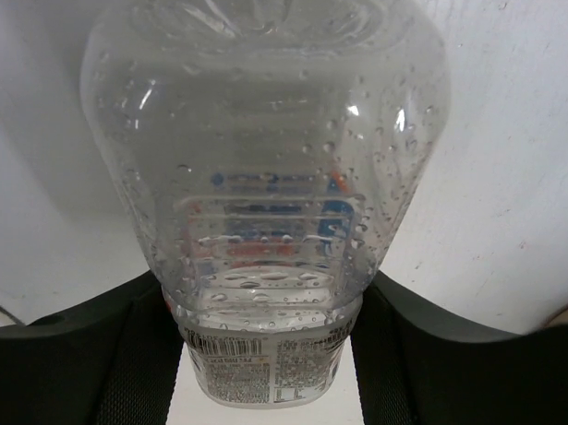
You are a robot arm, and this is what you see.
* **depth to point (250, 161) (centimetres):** 8.3
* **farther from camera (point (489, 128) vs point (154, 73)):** point (489, 128)
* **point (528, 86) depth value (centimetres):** 11.9
